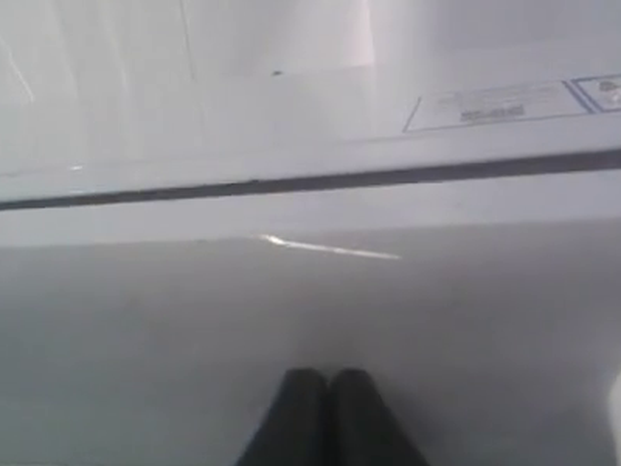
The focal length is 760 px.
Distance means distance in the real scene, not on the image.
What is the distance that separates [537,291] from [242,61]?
0.50 meters

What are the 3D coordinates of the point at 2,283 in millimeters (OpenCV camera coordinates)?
(-54, 9, 135)

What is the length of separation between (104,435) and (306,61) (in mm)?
462

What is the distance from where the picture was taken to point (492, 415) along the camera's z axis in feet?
0.38

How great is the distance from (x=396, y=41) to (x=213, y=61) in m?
0.14

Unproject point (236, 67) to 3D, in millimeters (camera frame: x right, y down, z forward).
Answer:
(-56, -126, 581)

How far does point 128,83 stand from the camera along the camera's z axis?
602mm

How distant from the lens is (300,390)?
0.11 meters

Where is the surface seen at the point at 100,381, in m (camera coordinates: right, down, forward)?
(-0.037, 0.026, 0.134)

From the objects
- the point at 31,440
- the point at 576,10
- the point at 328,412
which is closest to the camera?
the point at 328,412

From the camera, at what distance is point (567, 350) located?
108mm

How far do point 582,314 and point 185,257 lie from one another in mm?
60

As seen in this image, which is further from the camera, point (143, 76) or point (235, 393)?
point (143, 76)

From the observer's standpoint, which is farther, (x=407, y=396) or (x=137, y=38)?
(x=137, y=38)

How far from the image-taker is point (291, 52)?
569mm

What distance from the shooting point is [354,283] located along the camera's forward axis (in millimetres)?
115

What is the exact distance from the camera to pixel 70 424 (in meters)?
0.14

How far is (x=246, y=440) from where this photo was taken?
0.13 m

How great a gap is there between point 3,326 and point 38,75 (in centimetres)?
52.6

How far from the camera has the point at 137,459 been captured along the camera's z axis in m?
0.14

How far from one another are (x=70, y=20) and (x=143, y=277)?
52.6cm

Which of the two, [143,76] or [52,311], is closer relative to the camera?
[52,311]

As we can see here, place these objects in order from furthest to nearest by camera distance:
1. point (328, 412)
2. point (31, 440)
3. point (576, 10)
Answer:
1. point (576, 10)
2. point (31, 440)
3. point (328, 412)
